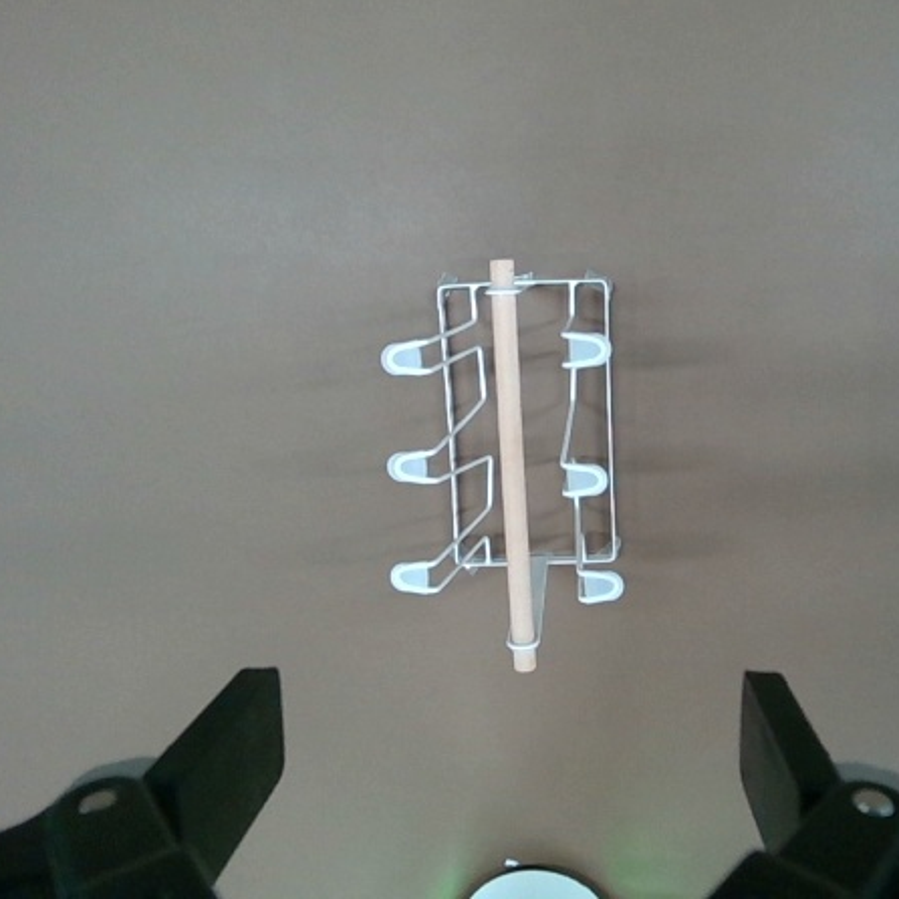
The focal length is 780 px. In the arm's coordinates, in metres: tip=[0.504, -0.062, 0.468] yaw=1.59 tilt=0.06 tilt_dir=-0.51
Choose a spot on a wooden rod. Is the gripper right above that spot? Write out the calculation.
Wooden rod: pixel (502, 269)
Spot straight below the gripper: (567, 417)
Gap right in the picture ~ -0.030 m
Gap up in the picture ~ 0.109 m
Picture right, in the arm's axes = (cos(yaw), sin(yaw)) = (cos(1.59), sin(1.59)) = (-0.019, 1.000)
Picture up, in the arm's axes = (-sin(yaw), cos(yaw)) = (-1.000, -0.019)
Move = gap right * picture right + gap up * picture up = -0.030 * (-0.019, 1.000) + 0.109 * (-1.000, -0.019) = (-0.108, -0.032) m
Goal = tip + move = (0.504, -0.062) + (-0.108, -0.032) = (0.396, -0.094) m
Distance to move = sqrt((-0.108)**2 + (-0.032)**2) = 0.113 m
Lined up (within 0.02 m)? 0.113 >= 0.02, so no
